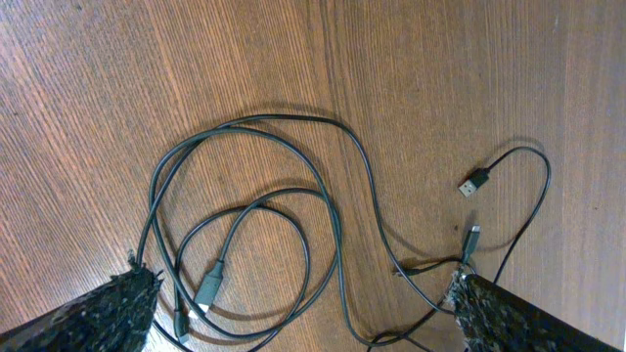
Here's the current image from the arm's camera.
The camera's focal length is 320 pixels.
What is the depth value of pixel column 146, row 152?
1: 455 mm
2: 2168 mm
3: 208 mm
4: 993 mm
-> 3
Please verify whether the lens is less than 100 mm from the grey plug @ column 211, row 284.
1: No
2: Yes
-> 1
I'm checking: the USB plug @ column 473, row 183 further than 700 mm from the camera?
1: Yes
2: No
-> 2
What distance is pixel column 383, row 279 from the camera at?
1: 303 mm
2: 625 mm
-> 1
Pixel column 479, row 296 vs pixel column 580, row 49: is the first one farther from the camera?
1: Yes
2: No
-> 2
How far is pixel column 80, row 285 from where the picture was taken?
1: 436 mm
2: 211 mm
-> 2
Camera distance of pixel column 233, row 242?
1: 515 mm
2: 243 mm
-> 2
